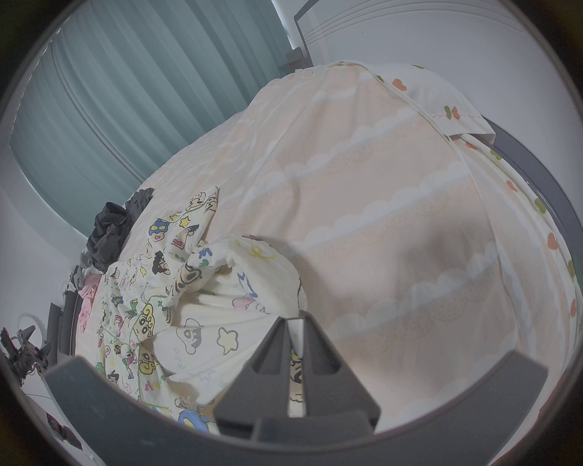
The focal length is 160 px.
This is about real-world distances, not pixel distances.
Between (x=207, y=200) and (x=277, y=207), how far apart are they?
0.175 meters

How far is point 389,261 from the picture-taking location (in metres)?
0.107

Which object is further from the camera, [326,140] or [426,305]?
[326,140]

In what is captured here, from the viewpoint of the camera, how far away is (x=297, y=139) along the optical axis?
0.524ft

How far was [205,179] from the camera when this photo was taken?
0.327 m

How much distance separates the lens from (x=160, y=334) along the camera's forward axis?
0.392ft

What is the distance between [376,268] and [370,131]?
5.34 inches

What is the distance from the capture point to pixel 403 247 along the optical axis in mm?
105

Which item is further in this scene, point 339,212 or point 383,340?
point 339,212

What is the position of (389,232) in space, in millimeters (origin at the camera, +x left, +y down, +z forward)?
(-79, 0, 114)

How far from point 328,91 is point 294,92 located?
61 millimetres

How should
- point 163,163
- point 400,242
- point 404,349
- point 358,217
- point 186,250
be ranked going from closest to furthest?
point 404,349 → point 400,242 → point 358,217 → point 186,250 → point 163,163

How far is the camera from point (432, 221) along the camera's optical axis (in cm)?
9.8

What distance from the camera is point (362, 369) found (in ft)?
0.261

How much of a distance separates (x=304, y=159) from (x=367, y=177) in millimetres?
69

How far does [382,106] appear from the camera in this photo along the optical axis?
0.126m

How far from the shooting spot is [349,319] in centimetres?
10.1

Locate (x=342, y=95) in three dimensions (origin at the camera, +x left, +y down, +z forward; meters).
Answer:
(-0.062, -0.166, 0.146)

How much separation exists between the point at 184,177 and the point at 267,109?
1.250ft

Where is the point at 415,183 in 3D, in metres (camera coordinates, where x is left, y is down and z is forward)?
(-0.107, -0.043, 0.110)

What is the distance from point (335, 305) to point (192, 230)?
0.226 meters

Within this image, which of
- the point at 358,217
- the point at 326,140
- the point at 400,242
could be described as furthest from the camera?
the point at 326,140
